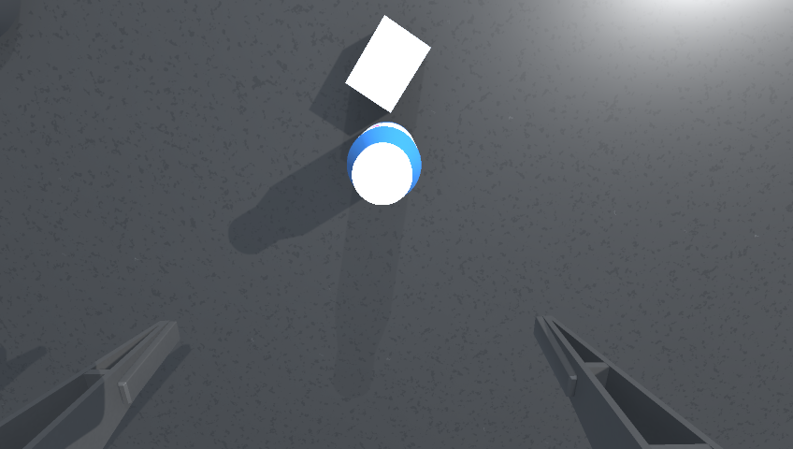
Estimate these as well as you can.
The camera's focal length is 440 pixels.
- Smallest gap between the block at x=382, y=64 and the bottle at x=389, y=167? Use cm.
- 0.7 centimeters
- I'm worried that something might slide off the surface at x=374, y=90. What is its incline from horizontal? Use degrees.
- 0°
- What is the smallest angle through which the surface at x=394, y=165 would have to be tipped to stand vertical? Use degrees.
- 90°
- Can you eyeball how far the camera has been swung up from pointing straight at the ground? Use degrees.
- 15°
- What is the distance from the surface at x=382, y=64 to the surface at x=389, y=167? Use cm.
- 10.1 centimeters
